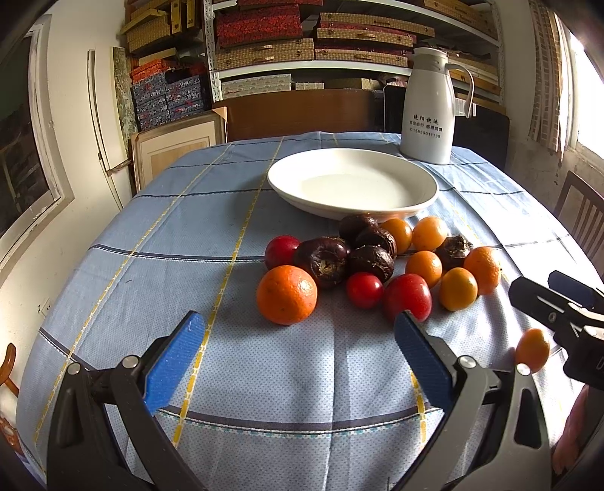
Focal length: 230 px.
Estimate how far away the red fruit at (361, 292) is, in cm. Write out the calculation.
Actual span ≈ 2.8 cm
Edges: (355, 306), (371, 274)
Span in the image = √((371 − 355)² + (306 − 274)²) = 36 px
Depth = focal length × actual span ÷ span in the image = 230 × 2.8 ÷ 36 = 17.9 cm
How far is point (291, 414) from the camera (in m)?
0.121
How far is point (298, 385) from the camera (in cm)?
13.8
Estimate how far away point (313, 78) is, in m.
1.076
